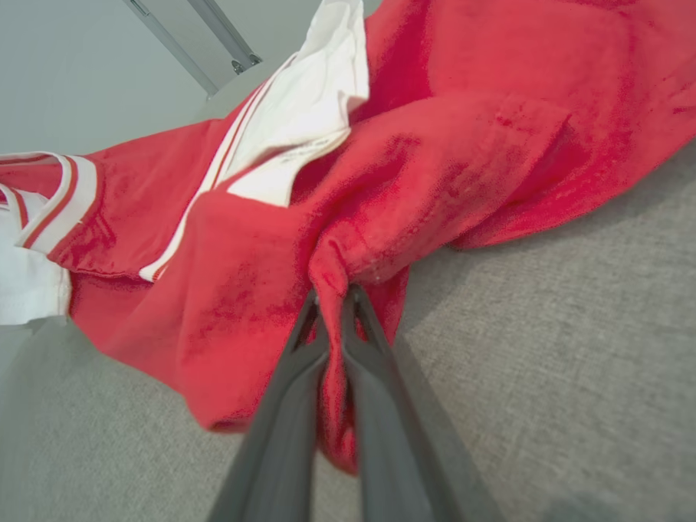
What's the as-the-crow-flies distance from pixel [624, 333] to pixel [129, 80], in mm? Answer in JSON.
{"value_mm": 862}
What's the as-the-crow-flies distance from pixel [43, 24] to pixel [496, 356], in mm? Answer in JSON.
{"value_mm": 843}
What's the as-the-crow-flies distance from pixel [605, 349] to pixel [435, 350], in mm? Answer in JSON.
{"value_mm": 45}
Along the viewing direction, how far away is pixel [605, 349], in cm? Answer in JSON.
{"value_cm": 10.0}
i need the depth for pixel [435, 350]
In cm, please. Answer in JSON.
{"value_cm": 12.2}
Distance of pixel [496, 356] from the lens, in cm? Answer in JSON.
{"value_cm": 11.2}
